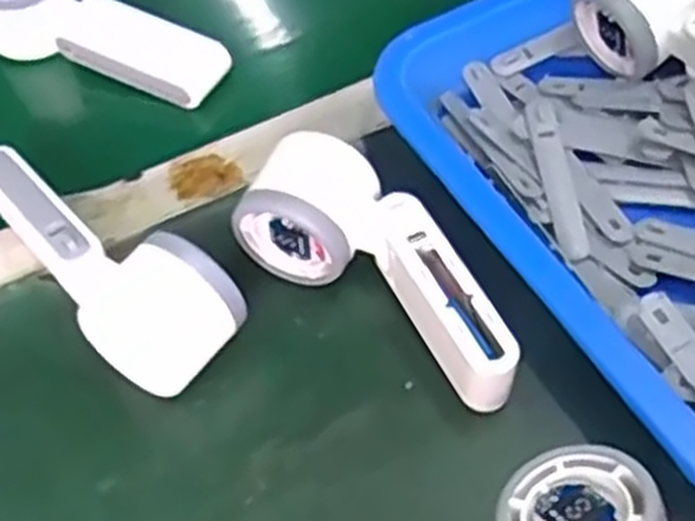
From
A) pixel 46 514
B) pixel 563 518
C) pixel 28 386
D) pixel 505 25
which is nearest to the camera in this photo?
pixel 563 518

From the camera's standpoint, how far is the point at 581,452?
34.0 cm

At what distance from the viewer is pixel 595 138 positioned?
1.588 feet

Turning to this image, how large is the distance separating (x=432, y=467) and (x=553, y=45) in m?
0.26

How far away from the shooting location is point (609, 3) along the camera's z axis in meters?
0.48

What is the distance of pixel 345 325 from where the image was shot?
44.7cm

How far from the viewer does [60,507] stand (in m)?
0.40

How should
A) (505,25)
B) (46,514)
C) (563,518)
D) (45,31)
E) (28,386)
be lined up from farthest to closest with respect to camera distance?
(45,31) → (505,25) → (28,386) → (46,514) → (563,518)

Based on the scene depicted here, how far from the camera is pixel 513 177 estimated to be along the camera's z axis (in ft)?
1.54

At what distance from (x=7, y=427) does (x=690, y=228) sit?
0.33 m

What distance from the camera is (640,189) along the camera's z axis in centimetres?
46.1

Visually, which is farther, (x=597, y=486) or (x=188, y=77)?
(x=188, y=77)

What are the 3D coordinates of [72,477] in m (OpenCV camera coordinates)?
(-0.120, 0.095, 0.412)

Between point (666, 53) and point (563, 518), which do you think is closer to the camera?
point (563, 518)

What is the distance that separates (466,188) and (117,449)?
20.0 centimetres

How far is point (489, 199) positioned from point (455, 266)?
42mm

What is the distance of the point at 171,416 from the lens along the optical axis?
42.8 cm

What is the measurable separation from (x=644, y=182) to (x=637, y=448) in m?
0.14

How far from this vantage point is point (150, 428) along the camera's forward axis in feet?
1.39

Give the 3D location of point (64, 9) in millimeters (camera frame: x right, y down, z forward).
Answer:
(-171, -153, 579)

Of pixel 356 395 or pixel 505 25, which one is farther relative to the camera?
pixel 505 25

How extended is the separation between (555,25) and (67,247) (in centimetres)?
29.0

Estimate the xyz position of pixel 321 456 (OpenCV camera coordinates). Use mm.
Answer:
(-11, 86, 410)
